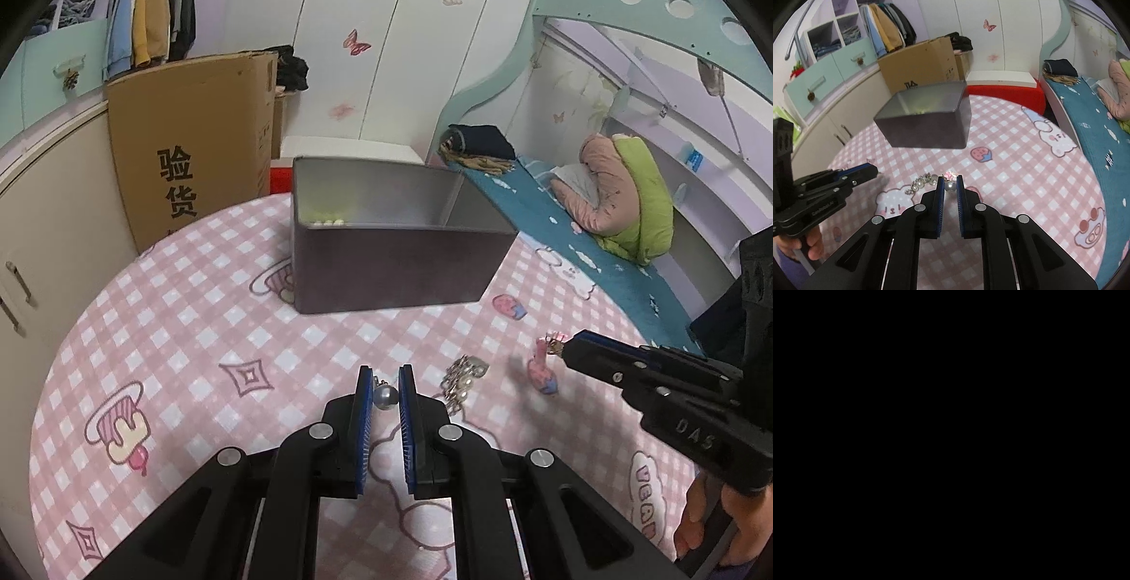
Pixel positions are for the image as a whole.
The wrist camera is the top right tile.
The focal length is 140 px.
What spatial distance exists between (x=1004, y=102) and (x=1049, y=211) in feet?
0.75

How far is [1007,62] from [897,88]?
1092 mm

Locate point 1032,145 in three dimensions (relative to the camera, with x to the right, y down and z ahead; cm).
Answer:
(12.6, -0.4, 18.0)

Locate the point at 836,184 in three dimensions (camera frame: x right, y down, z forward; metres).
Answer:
(-0.111, 0.036, 0.100)

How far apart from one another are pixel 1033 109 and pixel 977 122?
115.2 centimetres

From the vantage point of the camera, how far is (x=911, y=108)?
0.18m

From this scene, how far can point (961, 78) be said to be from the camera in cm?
111.9

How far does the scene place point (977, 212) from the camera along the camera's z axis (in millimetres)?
73

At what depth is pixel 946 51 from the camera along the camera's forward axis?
0.75 m

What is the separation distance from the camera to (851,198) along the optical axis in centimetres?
18.8

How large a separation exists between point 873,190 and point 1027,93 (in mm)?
1236

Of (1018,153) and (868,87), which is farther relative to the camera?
(868,87)

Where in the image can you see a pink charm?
(950, 175)

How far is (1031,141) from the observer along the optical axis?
0.19m

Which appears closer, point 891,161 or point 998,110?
point 891,161

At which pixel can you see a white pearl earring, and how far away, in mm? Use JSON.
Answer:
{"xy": [950, 186], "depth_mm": 127}

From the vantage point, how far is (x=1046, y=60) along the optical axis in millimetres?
834

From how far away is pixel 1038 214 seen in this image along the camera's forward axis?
0.12 m

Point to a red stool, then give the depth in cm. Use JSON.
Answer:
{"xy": [1007, 94], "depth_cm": 105.0}

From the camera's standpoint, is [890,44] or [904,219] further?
[890,44]
